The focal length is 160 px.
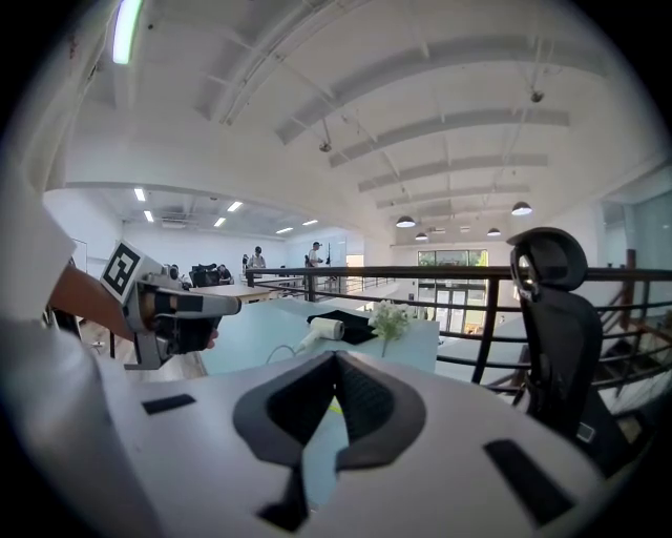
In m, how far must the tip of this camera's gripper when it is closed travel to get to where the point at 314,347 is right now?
0.45

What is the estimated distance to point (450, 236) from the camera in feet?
17.87

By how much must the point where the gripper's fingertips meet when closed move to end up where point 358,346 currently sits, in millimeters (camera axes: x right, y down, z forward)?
(77, 205, 402)

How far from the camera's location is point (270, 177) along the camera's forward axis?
2.62 metres

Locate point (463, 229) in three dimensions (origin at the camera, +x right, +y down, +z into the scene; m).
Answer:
(4.768, -1.560, 5.020)

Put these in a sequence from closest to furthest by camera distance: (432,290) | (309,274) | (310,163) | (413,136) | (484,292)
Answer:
(309,274), (413,136), (310,163), (484,292), (432,290)

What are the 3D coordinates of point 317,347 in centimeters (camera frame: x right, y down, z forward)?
(-6.9, 25.9, 50.3)

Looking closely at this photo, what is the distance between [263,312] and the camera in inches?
34.80

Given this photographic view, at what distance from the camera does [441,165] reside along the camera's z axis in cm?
333.3

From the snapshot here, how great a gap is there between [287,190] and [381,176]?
2.98 m

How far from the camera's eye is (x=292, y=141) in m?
2.52

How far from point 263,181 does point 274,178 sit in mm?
265

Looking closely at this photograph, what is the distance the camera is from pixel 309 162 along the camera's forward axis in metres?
3.24

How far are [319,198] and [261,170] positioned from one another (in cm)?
151.1

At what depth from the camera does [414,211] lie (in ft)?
18.66

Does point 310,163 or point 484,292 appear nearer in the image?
point 310,163

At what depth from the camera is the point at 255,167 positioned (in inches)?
93.31

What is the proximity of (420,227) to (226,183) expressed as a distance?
6582 mm

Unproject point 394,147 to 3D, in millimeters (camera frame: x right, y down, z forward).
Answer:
(1299, -2849, 3024)

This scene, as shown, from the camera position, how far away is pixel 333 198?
4003 millimetres

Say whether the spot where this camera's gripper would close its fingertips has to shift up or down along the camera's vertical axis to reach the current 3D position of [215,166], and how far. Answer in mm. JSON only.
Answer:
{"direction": "up", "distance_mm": 1677}

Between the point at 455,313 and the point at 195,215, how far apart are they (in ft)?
32.43

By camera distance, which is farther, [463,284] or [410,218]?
[463,284]

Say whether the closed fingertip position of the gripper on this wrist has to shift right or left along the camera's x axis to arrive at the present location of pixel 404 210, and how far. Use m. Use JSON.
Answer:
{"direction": "right", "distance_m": 2.631}

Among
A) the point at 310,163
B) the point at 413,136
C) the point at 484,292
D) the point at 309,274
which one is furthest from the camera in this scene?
the point at 484,292

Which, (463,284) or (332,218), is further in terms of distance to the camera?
(463,284)

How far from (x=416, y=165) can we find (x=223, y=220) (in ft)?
21.58
